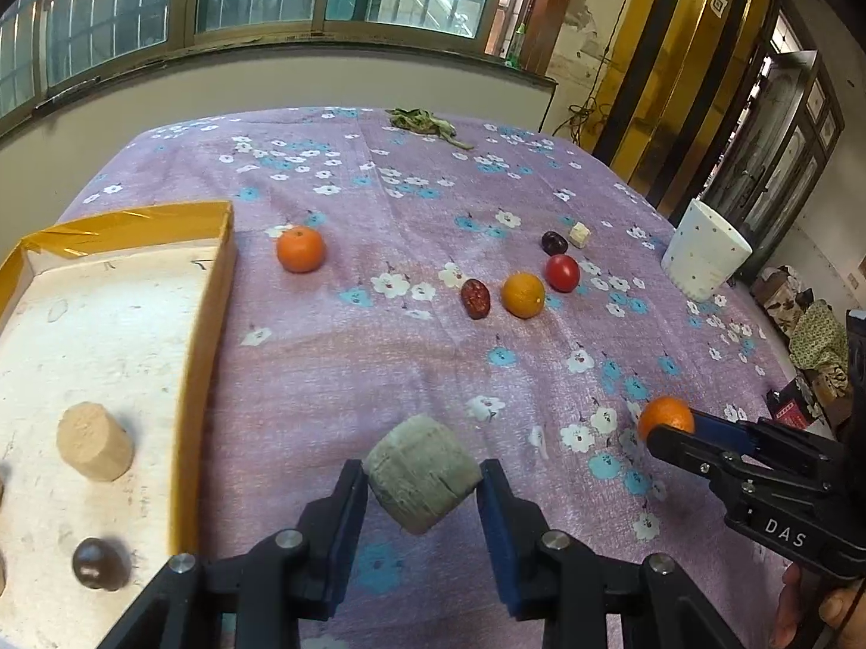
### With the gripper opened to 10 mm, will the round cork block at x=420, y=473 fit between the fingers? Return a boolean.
false

